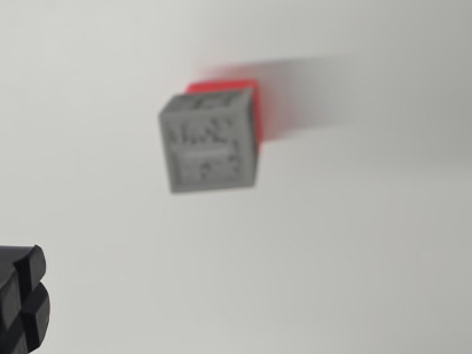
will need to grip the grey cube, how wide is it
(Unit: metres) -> About 0.057 m.
